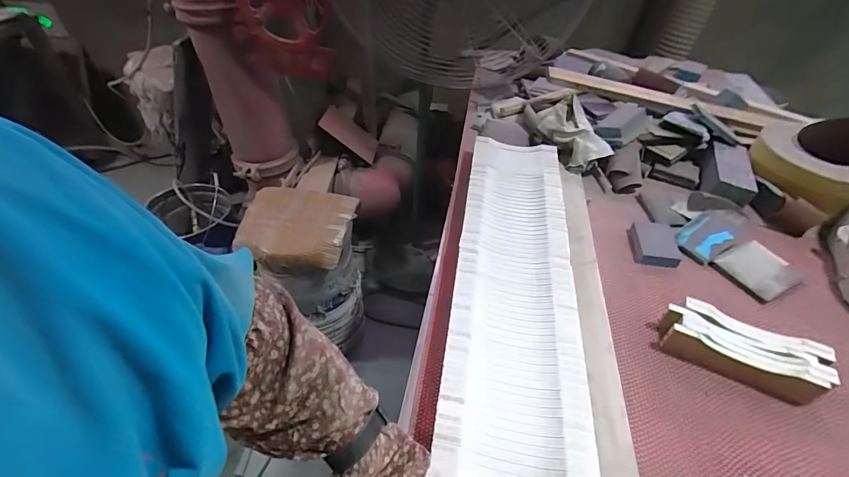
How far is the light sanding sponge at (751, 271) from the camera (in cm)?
75.3
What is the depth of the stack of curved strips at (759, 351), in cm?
60.9
